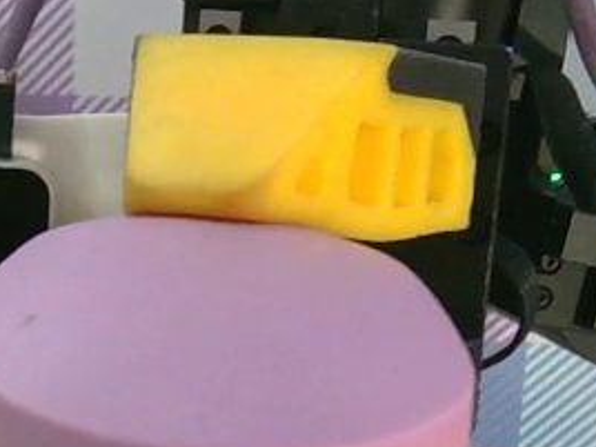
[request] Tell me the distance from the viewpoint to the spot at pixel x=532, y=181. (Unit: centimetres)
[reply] 25.6 centimetres
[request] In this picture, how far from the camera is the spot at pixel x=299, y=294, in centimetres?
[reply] 7.9 centimetres
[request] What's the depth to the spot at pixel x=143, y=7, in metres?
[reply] 0.641 metres
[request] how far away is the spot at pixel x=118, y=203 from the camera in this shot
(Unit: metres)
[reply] 0.180 metres
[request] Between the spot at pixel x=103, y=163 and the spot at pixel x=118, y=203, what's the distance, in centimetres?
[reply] 0.9 centimetres
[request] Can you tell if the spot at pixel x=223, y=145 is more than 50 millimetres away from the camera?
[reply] Yes
